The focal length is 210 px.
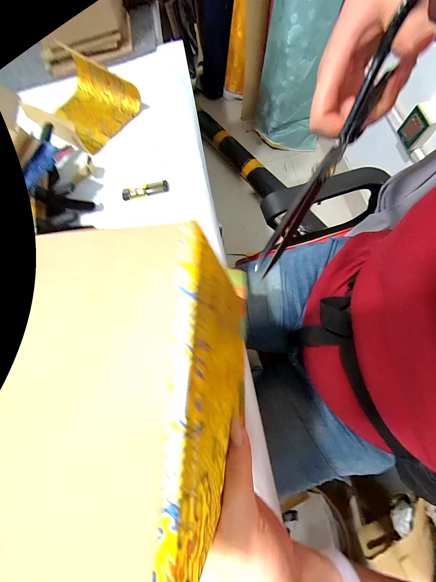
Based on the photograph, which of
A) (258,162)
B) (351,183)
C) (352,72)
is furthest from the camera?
(258,162)

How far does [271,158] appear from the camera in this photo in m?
1.185

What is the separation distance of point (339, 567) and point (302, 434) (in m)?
0.207

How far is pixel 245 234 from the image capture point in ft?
3.643

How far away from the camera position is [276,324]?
1.354 ft

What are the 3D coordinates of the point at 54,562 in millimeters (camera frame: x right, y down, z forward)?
(-81, 134, 104)

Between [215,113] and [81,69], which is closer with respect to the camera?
[81,69]

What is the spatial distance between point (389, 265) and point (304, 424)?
0.307 m

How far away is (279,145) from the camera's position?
1191mm

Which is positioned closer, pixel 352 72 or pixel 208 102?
pixel 352 72

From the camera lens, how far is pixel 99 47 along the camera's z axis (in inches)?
18.59

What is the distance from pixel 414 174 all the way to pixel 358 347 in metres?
0.367

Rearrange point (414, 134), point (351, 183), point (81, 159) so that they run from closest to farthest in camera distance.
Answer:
point (81, 159), point (351, 183), point (414, 134)

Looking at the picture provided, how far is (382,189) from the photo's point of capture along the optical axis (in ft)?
1.469

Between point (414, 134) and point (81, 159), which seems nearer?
point (81, 159)

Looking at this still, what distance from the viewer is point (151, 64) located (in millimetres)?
488

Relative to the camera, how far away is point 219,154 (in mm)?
1172

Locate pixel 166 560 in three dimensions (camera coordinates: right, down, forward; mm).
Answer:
(-19, 100, 78)

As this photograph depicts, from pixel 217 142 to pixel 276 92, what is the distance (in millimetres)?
352

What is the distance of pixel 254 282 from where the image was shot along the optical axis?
1.410ft

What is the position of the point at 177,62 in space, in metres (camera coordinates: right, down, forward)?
(-0.092, -0.522, 0.479)

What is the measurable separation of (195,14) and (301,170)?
964mm

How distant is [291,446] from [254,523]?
288 mm
